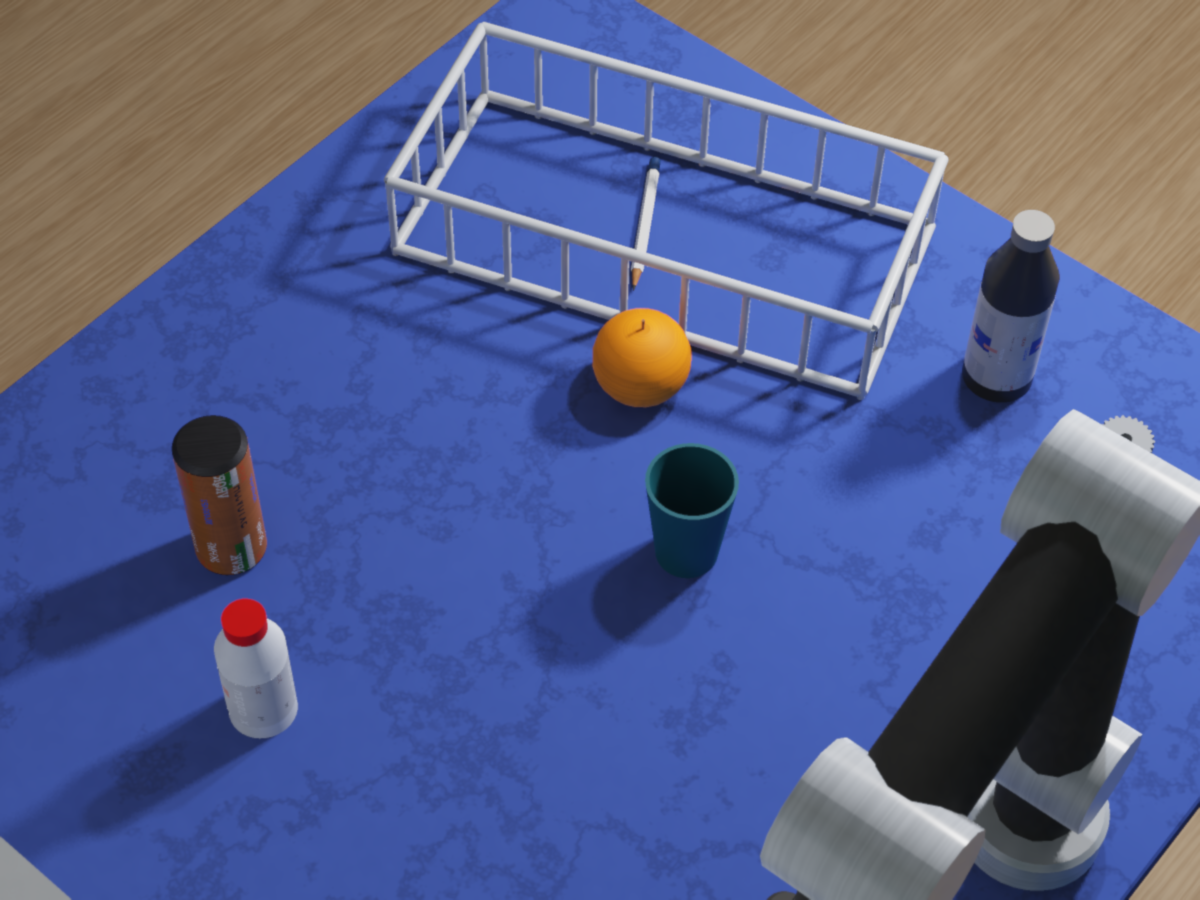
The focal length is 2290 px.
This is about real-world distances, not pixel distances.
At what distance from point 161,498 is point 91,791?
248 mm

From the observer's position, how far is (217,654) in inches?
61.07

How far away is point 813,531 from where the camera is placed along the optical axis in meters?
1.722

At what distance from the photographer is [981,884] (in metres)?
1.553

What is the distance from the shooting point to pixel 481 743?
63.50 inches

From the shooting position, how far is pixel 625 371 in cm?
173.9

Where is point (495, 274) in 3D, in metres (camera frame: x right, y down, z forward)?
(-0.085, -0.142, 1.853)

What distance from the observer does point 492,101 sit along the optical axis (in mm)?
1974

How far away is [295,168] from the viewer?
6.346ft

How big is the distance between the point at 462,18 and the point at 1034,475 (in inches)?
87.65

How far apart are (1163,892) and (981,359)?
95.0 cm

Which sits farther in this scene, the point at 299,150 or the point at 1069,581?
the point at 299,150

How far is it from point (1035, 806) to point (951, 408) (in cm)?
40.5

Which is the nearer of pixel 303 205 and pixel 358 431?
pixel 358 431

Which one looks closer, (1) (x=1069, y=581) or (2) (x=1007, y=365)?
(1) (x=1069, y=581)

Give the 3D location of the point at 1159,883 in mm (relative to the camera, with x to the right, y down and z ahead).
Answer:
(606, 470, 2482)

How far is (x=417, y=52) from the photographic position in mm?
3220
